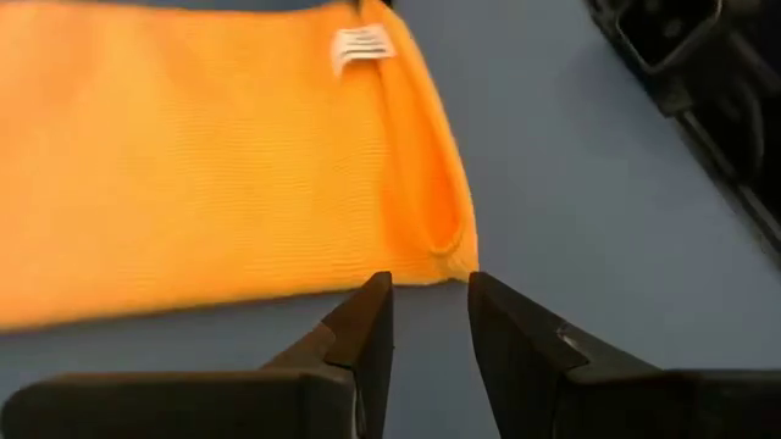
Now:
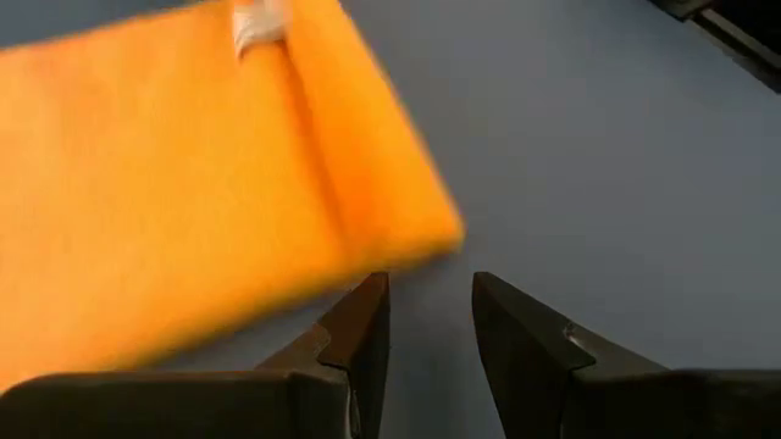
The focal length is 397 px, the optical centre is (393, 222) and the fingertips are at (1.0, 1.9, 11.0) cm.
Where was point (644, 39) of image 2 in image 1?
[636, 125]
